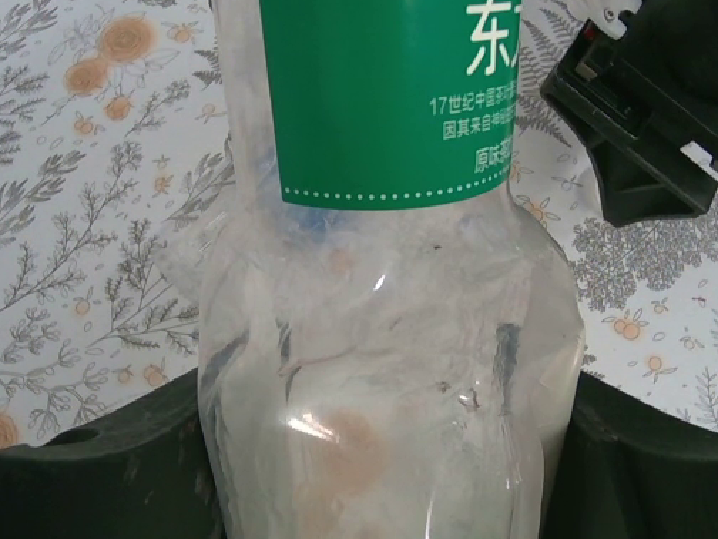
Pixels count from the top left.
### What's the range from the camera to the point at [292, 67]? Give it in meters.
The range from the camera to the point at [292, 67] is 0.082 meters.

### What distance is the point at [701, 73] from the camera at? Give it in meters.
From where the picture was taken, the point at [701, 73] is about 0.229 meters away.

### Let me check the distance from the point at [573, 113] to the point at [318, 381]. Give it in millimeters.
The actual distance between the point at [573, 113] and the point at [318, 381] is close to 223 millimeters.

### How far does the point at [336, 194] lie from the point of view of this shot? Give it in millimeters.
The depth of the point at [336, 194] is 88 millimeters.

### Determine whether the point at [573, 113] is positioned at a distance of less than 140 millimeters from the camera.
No.

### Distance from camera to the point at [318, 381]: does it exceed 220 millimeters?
No.

